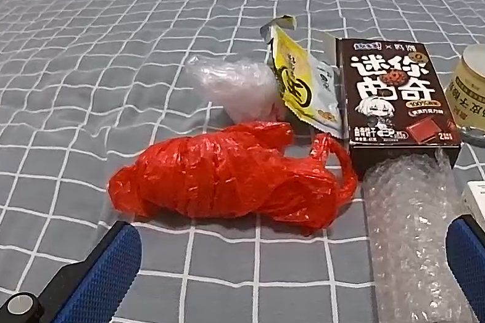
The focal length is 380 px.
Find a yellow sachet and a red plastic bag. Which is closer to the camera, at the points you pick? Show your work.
Yellow sachet: at (298, 87), depth ≈ 34.7 cm
Red plastic bag: at (227, 177), depth ≈ 24.7 cm
Depths: 24.7 < 34.7
Closer to the camera: red plastic bag
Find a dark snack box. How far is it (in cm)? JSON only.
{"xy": [391, 100], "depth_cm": 30.9}
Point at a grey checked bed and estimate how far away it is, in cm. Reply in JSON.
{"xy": [49, 100], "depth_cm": 36.9}
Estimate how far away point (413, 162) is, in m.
0.27
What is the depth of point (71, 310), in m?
0.07
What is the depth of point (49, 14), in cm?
57.4
